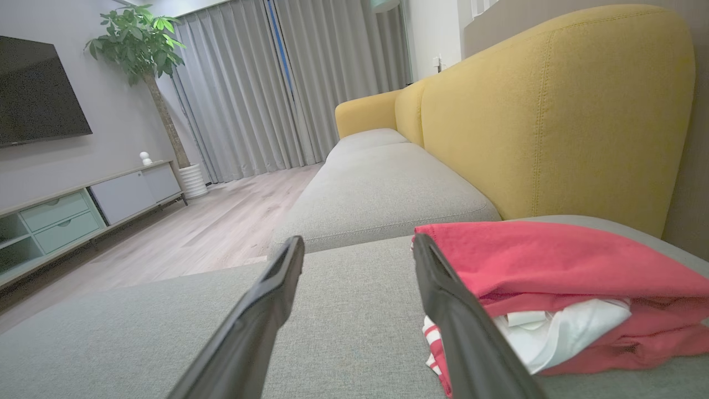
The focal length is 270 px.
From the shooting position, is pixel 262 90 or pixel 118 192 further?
pixel 262 90

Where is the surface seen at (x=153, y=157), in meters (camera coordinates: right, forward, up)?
(-2.195, 2.930, 0.699)

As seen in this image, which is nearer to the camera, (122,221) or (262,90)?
(122,221)

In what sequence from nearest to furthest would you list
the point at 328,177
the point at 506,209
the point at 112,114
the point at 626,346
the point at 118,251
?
the point at 626,346 → the point at 506,209 → the point at 328,177 → the point at 118,251 → the point at 112,114

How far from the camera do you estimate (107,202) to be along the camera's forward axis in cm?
201.3

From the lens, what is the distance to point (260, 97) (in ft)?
11.439

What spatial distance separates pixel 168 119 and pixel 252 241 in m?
2.364

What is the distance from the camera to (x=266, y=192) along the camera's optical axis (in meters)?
2.710

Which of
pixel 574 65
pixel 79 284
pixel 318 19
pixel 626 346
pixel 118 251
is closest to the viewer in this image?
pixel 626 346

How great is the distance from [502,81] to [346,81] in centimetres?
318.4

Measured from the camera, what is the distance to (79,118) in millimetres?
2146

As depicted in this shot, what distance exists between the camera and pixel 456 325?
0.071 metres

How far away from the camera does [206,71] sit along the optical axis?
11.139 feet

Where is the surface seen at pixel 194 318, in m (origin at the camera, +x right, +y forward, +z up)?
(-0.201, 0.337, -0.121)

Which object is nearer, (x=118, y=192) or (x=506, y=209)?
(x=506, y=209)

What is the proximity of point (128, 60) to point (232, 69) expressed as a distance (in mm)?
1117

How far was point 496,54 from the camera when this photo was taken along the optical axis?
61.9cm

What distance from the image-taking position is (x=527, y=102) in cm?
49.8

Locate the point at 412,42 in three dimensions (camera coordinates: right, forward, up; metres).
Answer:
(0.606, 2.839, 1.888)

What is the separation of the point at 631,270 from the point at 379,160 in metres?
0.964

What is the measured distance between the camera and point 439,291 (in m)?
0.081

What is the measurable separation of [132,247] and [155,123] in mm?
1817

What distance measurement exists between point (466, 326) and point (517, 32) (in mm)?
1325
